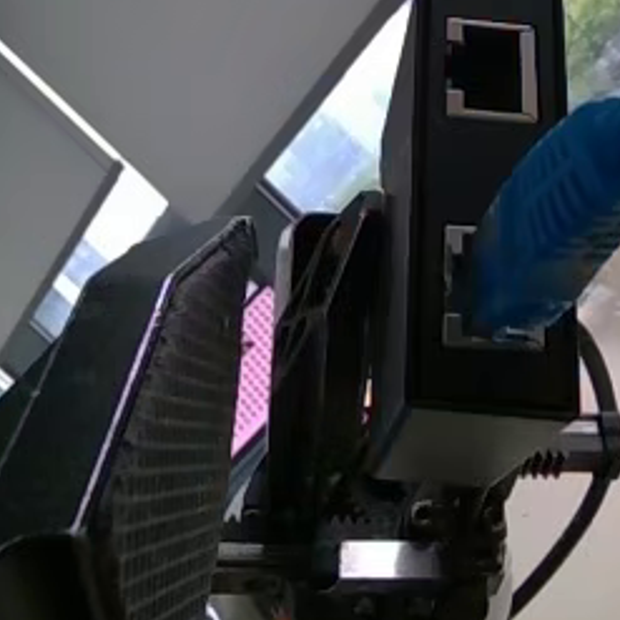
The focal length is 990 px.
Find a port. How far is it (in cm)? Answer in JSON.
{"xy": [490, 58], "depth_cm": 13.0}
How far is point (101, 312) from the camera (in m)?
0.076
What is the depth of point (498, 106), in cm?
12.7
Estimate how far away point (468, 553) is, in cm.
19.0
